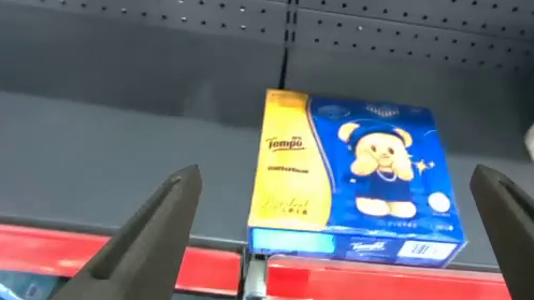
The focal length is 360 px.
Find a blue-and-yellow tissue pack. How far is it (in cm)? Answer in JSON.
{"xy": [352, 201], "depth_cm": 26.3}
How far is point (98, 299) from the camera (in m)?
0.07
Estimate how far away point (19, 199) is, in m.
0.28
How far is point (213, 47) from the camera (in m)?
0.43
